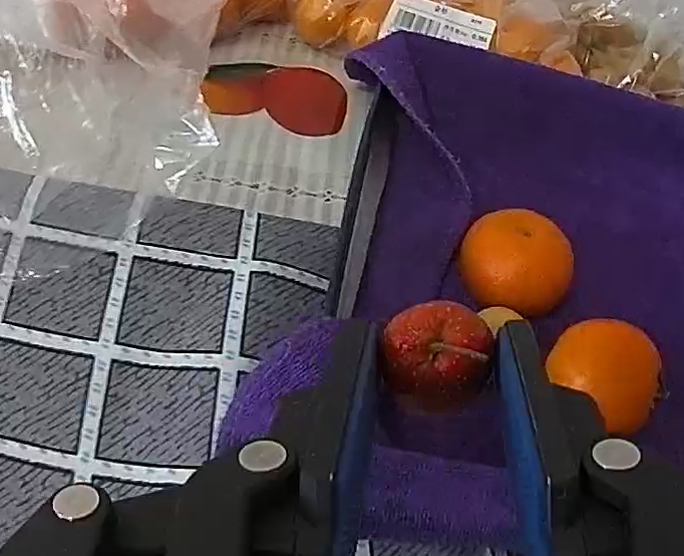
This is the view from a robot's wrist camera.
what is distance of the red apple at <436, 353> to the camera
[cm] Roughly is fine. 11
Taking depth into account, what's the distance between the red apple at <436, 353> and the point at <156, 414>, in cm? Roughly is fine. 11
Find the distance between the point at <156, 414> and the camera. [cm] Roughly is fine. 18
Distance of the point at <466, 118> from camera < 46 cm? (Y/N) Y
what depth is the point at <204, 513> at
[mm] 74
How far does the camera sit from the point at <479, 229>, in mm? 215
